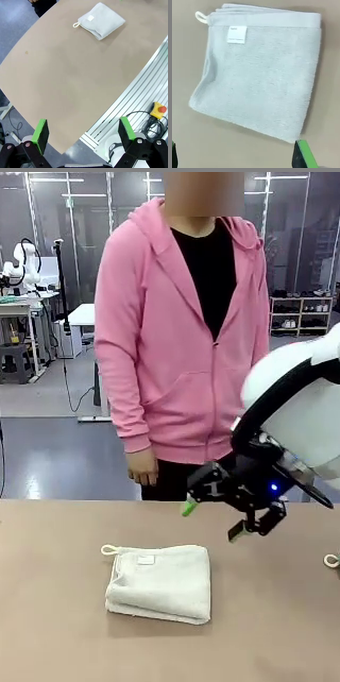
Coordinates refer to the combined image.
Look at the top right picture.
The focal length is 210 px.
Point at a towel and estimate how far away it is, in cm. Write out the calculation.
Pixel: (259, 75)
Edges: (246, 127), (260, 7)
Apparent size = √((260 − 246)² + (127 − 7)²) = 121 px
Actual size ≈ 18.1 cm
Distance from the camera = focal length × actual size / apparent size = 210 × 18.1 / 121 = 31.4 cm
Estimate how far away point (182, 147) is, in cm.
44.3
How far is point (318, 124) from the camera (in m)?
0.269
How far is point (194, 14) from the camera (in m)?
0.377
